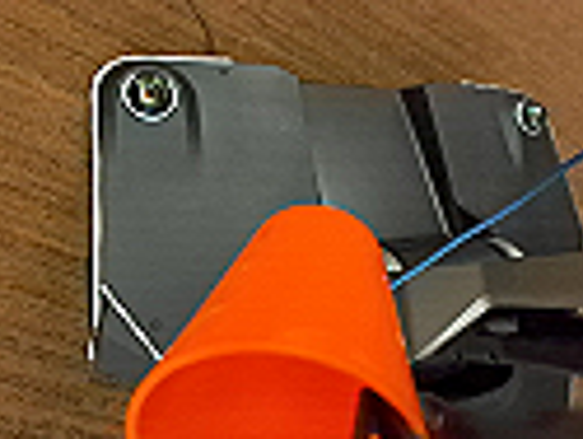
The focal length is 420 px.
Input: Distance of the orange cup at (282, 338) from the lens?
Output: About 9.6cm
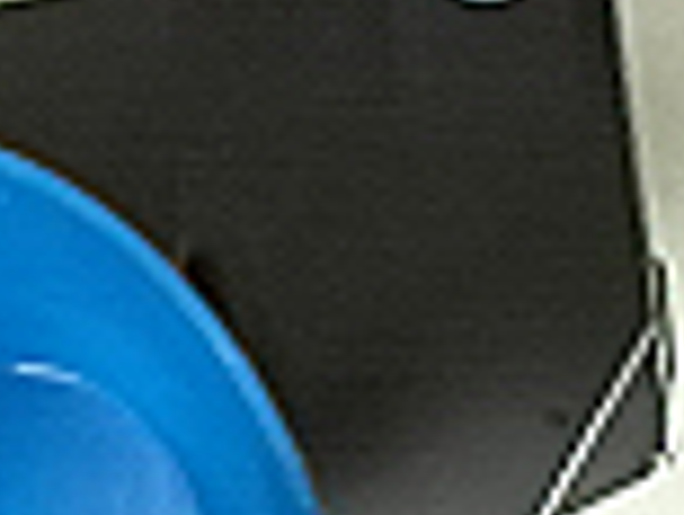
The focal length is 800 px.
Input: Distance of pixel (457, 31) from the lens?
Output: About 43.2cm
